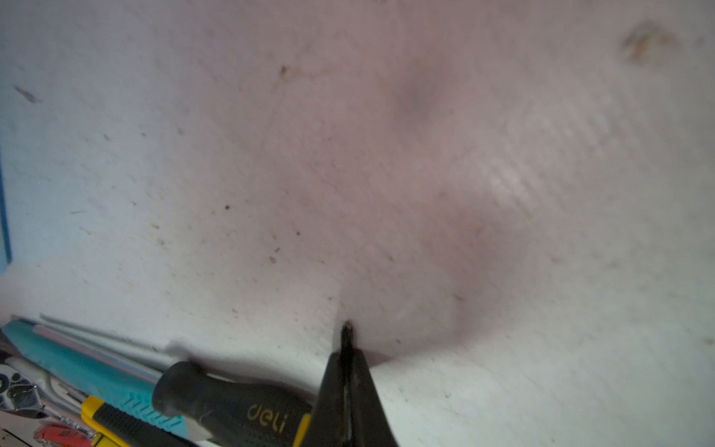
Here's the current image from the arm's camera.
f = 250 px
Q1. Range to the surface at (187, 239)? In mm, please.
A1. 87 mm

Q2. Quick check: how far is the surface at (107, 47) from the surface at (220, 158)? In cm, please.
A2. 3.6 cm

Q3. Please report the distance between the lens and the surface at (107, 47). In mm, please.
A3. 63 mm

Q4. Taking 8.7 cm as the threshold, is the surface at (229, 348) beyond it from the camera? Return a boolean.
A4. true

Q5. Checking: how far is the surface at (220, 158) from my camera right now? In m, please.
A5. 0.070 m

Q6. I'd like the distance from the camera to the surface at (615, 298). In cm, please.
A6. 6.1 cm

